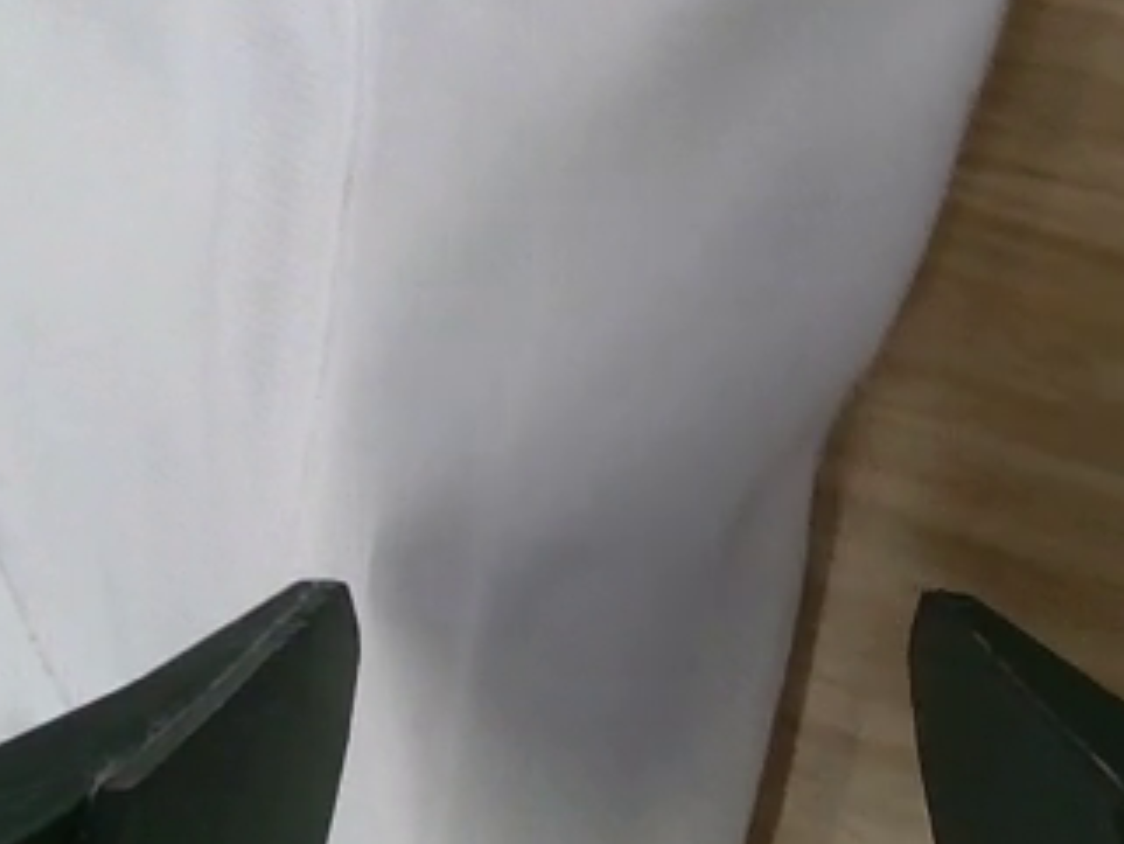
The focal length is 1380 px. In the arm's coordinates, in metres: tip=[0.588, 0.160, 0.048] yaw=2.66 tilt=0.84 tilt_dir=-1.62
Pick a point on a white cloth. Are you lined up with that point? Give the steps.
White cloth: at (376, 155)
Spot straight below the gripper: (641, 610)
Error right in the picture ≈ -0.028 m
Error up in the picture ≈ 0.050 m
Picture right, in the arm's axes = (cos(yaw), sin(yaw)) = (cos(2.66), sin(2.66)) = (-0.886, 0.463)
Picture up, in the arm's axes = (-sin(yaw), cos(yaw)) = (-0.463, -0.886)
Move = error right × picture right + error up × picture up = -0.028 × (-0.886, 0.463) + 0.050 × (-0.463, -0.886) = (0.002, -0.057) m
Target = tip + move = (0.588, 0.160) + (0.002, -0.057) = (0.590, 0.103) m
Length of the move = √(0.002² + (-0.057)²) = 0.057 m
Lined up (within 0.02 m)? 0.057 ≥ 0.02, so no
